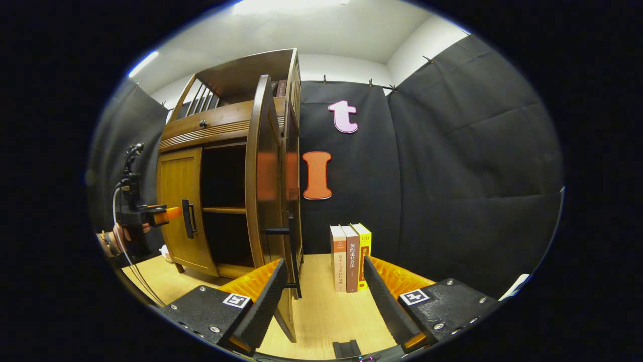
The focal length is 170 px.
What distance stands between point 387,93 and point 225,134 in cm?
130.4

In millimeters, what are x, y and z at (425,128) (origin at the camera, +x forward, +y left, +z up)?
(774, -618, 382)

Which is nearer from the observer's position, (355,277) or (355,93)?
(355,277)

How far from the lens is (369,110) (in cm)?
103.6

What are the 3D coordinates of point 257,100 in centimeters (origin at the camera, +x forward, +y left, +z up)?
(14.7, 7.3, 10.8)

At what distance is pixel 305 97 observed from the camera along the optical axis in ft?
3.329

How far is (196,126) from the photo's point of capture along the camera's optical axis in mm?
422

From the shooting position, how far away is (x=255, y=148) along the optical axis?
0.476 ft

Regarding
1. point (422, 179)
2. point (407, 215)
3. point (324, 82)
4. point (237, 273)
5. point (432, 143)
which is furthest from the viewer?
point (324, 82)

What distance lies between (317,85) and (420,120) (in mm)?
818

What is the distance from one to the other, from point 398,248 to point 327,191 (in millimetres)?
679

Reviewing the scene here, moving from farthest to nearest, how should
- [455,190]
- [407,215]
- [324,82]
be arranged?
1. [324,82]
2. [407,215]
3. [455,190]

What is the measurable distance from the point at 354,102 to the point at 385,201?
0.838m

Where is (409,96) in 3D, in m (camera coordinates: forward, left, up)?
(0.859, -0.614, 0.713)

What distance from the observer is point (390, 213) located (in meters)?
0.982

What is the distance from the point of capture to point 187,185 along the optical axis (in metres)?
0.419

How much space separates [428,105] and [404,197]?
27.53 inches

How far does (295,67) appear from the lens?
54.5cm

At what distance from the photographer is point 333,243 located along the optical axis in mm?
496

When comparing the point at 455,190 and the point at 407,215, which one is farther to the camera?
the point at 407,215

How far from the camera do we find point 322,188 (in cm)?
98.3

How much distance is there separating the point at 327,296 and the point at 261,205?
0.547m

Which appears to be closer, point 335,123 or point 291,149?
point 291,149
